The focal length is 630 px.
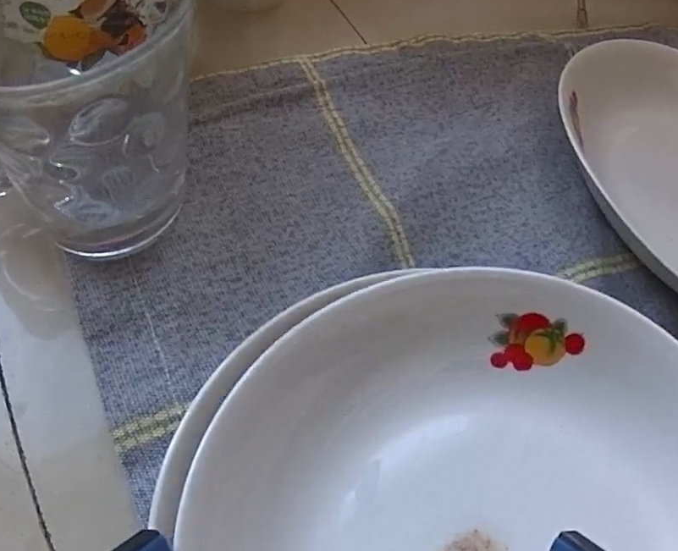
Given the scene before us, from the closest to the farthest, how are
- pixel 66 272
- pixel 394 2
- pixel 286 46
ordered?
pixel 66 272 < pixel 286 46 < pixel 394 2

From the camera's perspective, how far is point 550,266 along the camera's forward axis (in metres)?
0.249

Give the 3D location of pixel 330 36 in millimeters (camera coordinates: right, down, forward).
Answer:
(-5, -127, 317)

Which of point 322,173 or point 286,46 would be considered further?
point 286,46

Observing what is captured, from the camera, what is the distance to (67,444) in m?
0.194

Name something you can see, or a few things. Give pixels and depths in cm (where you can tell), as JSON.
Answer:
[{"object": "top plate", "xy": [453, 447], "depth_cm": 17.9}, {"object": "glass mug", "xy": [72, 117]}]

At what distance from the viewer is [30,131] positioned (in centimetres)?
15.8

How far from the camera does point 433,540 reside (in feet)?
0.542

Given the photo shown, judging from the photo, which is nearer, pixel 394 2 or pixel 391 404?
pixel 391 404

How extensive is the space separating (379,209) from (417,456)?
109 mm

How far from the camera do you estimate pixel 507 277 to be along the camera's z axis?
0.184 m

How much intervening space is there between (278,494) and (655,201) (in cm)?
23.4

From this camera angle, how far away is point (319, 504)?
0.161 m

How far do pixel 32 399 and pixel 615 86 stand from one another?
30.5 cm

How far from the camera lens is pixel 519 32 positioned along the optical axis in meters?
0.342

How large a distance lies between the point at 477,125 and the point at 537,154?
0.031 metres

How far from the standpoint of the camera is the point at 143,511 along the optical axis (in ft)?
0.601

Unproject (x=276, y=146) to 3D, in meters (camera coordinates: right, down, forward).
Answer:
(-0.027, -0.056, 0.268)
